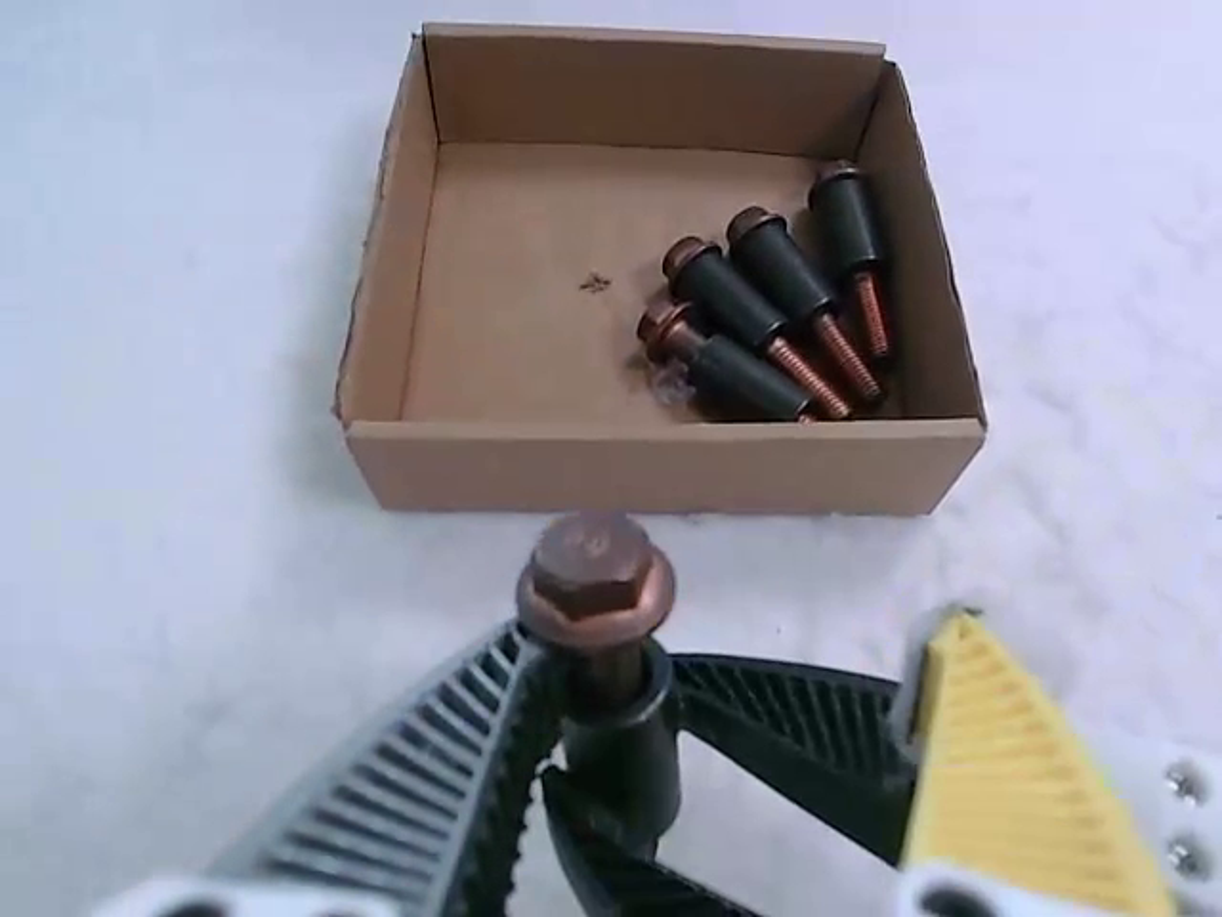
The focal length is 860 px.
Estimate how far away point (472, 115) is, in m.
0.296
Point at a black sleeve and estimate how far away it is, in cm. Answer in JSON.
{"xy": [631, 755], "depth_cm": 12.6}
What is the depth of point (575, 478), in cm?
22.5
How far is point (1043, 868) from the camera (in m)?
0.081
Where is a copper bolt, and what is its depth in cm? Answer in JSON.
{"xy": [594, 577], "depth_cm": 11.3}
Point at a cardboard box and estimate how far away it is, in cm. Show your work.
Position in the image: (659, 467)
Opposite edges: (361, 266), (951, 271)
Span in pixels = sqrt((951 - 361)^2 + (271 - 266)^2) = 590 px
True span ≈ 16.2 cm
Distance from the camera = focal length * true span / span in pixels = 860 * 16.2 / 590 = 23.6 cm
